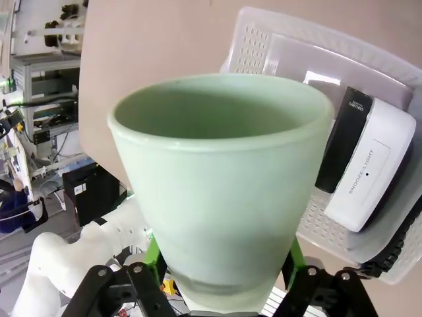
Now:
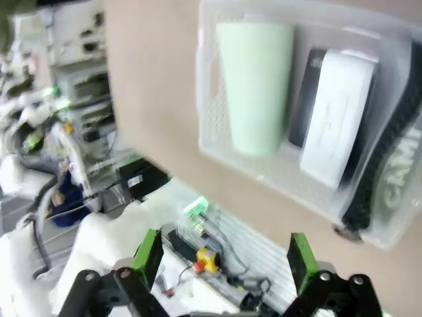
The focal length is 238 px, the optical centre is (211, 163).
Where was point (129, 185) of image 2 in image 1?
[75, 193]
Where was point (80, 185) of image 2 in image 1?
[23, 190]
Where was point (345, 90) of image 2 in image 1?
[390, 143]
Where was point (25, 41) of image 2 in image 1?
out of view
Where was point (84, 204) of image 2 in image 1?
[27, 210]
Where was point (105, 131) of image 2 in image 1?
[56, 133]
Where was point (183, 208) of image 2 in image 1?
[145, 231]
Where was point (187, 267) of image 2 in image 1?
hidden
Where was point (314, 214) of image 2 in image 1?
[309, 251]
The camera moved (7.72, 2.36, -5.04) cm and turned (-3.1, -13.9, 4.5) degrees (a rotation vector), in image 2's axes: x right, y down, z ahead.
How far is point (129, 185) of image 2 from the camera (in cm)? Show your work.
In image 1: (75, 193)
Lens distortion: too large to triangulate
Estimated depth ≈ 212.3 cm
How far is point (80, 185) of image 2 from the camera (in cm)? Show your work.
In image 1: (23, 190)
Lens distortion: too large to triangulate
Estimated depth ≈ 231.3 cm
